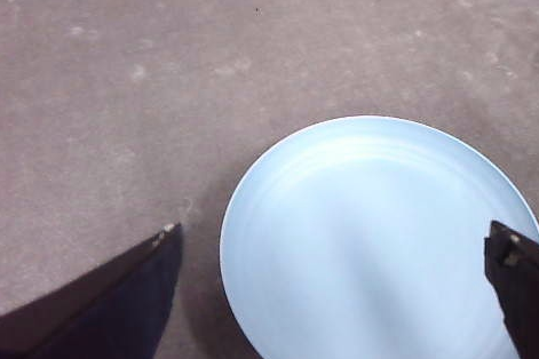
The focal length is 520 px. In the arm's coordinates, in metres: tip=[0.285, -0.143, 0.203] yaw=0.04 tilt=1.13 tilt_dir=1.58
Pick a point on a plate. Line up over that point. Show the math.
Plate: at (381, 254)
Spot straight below the gripper: below the picture
Error right in the picture ≈ 0.042 m
Error up in the picture ≈ 0.105 m
Picture right, in the arm's axes = (cos(yaw), sin(yaw)) = (cos(0.04), sin(0.04)) = (0.999, 0.040)
Picture up, in the arm's axes = (-sin(yaw), cos(yaw)) = (-0.040, 0.999)
Move = error right * picture right + error up * picture up = 0.042 * (0.999, 0.040) + 0.105 * (-0.040, 0.999) = (0.038, 0.107) m
Goal = tip + move = (0.285, -0.143) + (0.038, 0.107) = (0.323, -0.036) m
Length of the move = sqrt(0.038^2 + 0.107^2) = 0.114 m
Already lined up (within 0.02 m)? 0.114 >= 0.02, so no
